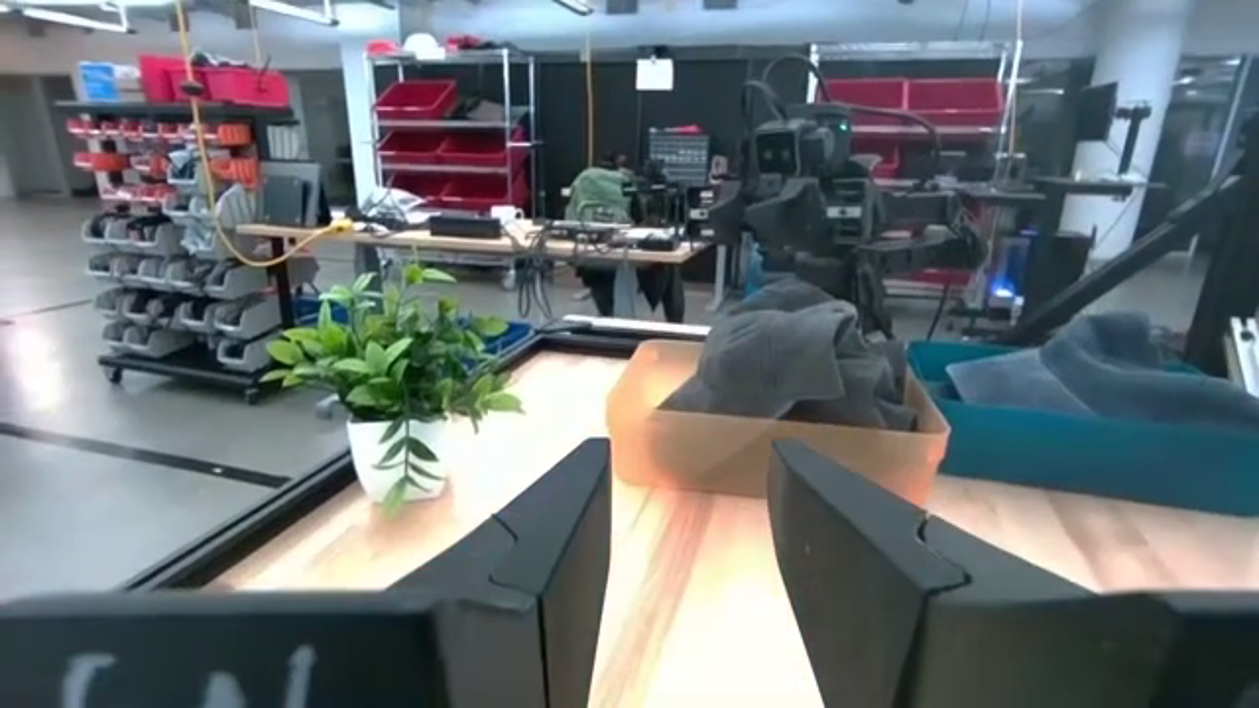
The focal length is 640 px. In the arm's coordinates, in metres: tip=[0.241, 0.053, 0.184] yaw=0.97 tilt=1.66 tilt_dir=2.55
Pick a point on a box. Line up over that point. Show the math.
Box: pixel (683, 451)
Where the gripper would land: below the image
Error right in the image ≈ 0.031 m
Error up in the image ≈ 0.351 m
Image right, in the arm's axes = (cos(yaw), sin(yaw)) = (cos(0.97), sin(0.97)) = (0.565, 0.825)
Image up, in the arm's axes = (-sin(yaw), cos(yaw)) = (-0.825, 0.565)
Move = error right × image right + error up × image up = 0.031 × (0.565, 0.825) + 0.351 × (-0.825, 0.565) = (-0.272, 0.224) m
New position = tip + move = (0.241, 0.053) + (-0.272, 0.224) = (-0.031, 0.277) m
Distance to move = √((-0.272)² + 0.224²) = 0.352 m
Lined up to begin with (within 0.02 m)? 0.352 ≥ 0.02, so no
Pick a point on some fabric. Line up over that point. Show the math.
Fabric: pixel (793, 366)
Where the gripper would land: below the image
Error right in the image ≈ 0.105 m
Error up in the image ≈ 0.341 m
Image right, in the arm's axes = (cos(yaw), sin(yaw)) = (cos(0.97), sin(0.97)) = (0.565, 0.825)
Image up, in the arm's axes = (-sin(yaw), cos(yaw)) = (-0.825, 0.565)
Move = error right × image right + error up × image up = 0.105 × (0.565, 0.825) + 0.341 × (-0.825, 0.565) = (-0.222, 0.279) m
New position = tip + move = (0.241, 0.053) + (-0.222, 0.279) = (0.019, 0.332) m
Distance to move = √((-0.222)² + 0.279²) = 0.357 m
Lined up to begin with (within 0.02 m)? 0.357 ≥ 0.02, so no
